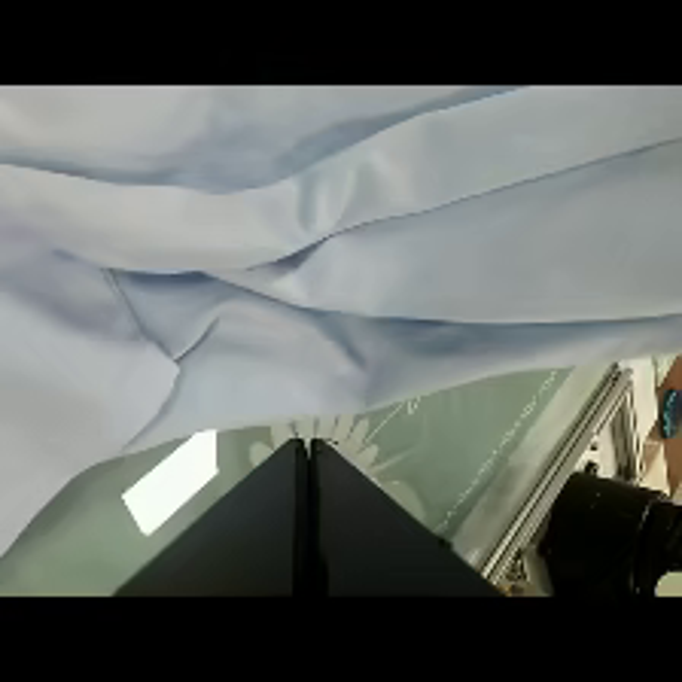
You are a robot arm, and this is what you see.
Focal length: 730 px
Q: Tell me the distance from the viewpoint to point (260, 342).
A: 35.9 cm
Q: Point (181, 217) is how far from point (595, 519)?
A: 44.8 cm
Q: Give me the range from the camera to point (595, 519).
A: 59.9 cm
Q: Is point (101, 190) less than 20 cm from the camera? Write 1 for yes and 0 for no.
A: 0
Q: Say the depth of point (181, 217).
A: 31.6 cm
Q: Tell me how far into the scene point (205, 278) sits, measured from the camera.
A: 33.0 cm
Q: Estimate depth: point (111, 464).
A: 30.9 cm
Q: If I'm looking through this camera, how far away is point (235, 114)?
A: 33.0 cm
